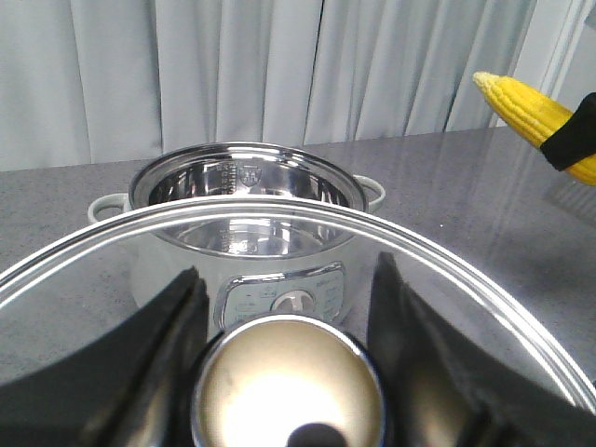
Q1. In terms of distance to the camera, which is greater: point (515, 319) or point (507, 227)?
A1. point (507, 227)

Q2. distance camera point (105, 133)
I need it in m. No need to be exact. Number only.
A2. 0.75

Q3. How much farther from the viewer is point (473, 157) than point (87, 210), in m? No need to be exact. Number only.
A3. 0.33

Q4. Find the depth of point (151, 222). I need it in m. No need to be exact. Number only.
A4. 0.20

